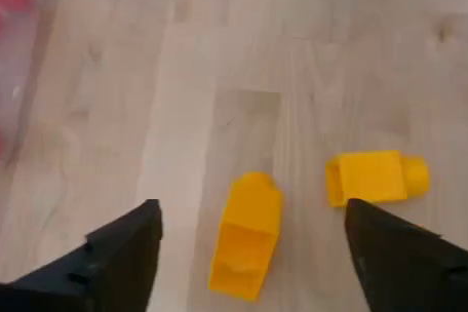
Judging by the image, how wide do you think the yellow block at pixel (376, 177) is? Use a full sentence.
The span of the yellow block at pixel (376, 177) from edge to edge is 30 millimetres.
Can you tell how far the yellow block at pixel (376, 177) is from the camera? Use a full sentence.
Relative to the camera, the yellow block at pixel (376, 177) sits at a depth of 204 millimetres.
